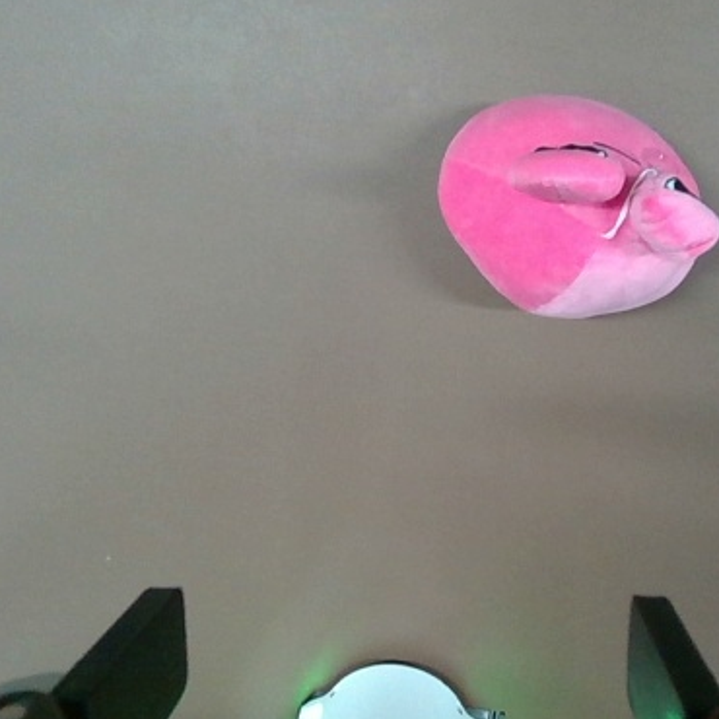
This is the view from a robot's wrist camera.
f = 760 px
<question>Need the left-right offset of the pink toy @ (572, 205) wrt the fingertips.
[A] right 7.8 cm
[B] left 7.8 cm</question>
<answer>[A] right 7.8 cm</answer>
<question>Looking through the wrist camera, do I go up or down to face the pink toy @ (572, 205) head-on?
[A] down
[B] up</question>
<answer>[B] up</answer>
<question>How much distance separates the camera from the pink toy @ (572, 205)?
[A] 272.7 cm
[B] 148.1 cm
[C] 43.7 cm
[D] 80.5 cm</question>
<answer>[C] 43.7 cm</answer>
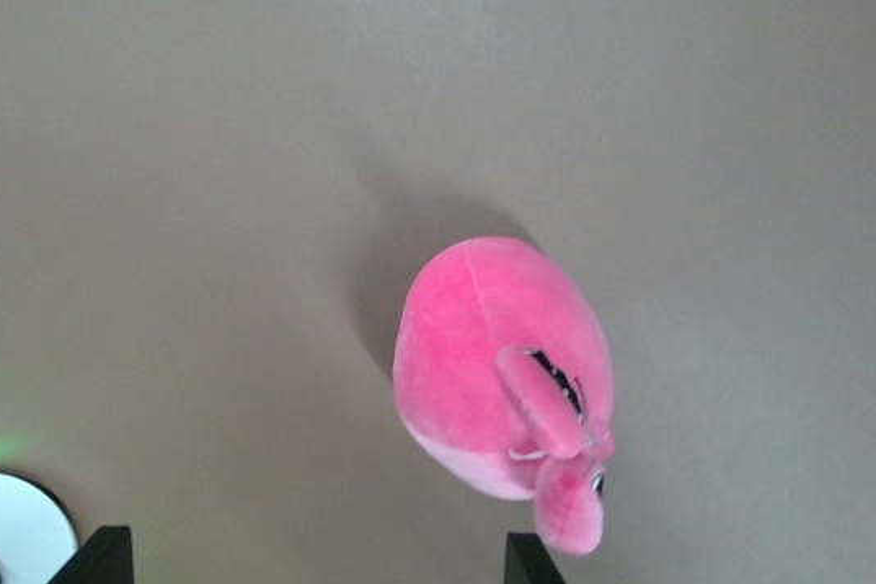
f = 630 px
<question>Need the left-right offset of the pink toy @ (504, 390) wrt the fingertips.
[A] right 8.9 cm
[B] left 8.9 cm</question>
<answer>[A] right 8.9 cm</answer>
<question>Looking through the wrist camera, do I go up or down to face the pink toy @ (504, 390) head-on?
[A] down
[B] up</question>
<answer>[B] up</answer>
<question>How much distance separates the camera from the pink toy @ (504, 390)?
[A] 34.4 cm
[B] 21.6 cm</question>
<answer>[A] 34.4 cm</answer>
